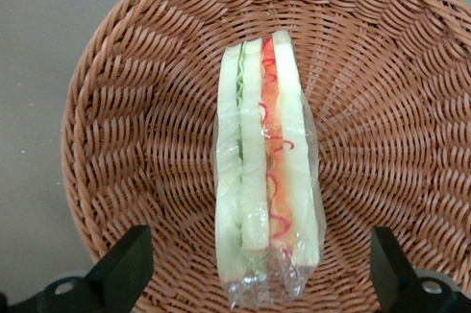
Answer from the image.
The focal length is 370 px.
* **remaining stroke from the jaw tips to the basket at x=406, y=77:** 119 millimetres.
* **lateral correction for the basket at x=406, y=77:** Right.
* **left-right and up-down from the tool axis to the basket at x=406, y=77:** Right 96 millimetres; up 60 millimetres.
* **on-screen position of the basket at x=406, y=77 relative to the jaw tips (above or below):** Above.
